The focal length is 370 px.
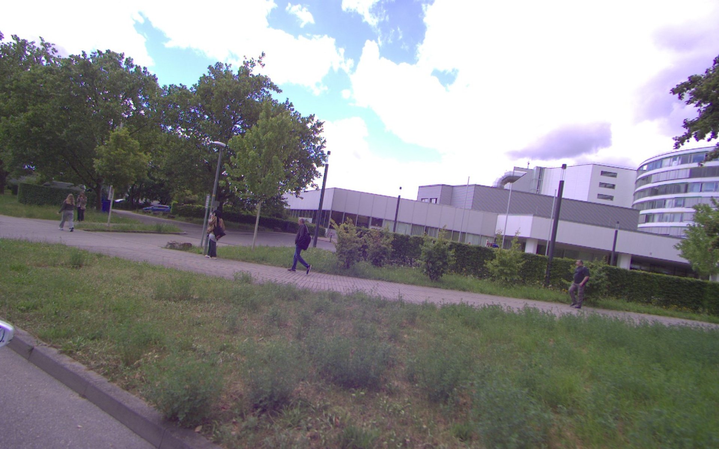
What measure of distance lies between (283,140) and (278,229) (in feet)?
74.0

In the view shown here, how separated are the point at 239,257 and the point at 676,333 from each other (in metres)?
12.3

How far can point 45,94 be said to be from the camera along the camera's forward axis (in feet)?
94.1

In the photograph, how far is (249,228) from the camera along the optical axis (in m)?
34.4

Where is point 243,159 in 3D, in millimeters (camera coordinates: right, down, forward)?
(-4939, -3052, 15582)

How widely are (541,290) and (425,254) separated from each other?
15.3 ft

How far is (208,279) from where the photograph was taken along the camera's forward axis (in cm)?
794

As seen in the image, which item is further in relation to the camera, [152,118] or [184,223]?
[184,223]

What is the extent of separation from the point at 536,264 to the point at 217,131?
23.4 meters

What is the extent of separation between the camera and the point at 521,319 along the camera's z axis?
24.7ft

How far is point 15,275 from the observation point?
19.7 feet

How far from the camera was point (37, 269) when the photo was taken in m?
6.69

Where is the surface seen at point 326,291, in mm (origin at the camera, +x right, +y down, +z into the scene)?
(-807, 1289, 8697)

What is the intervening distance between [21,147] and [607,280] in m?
38.3

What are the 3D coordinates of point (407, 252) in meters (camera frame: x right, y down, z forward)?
(2.23, 0.81, 17.91)

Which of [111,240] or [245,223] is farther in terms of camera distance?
[245,223]

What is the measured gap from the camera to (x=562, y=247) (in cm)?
4327

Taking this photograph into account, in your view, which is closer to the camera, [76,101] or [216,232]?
[216,232]

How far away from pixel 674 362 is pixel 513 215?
127 feet

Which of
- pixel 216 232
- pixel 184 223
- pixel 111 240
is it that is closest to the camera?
pixel 216 232

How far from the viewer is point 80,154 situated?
96.6 ft

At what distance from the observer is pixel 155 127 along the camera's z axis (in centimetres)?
3600

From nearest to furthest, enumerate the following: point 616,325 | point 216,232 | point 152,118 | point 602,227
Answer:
1. point 616,325
2. point 216,232
3. point 152,118
4. point 602,227
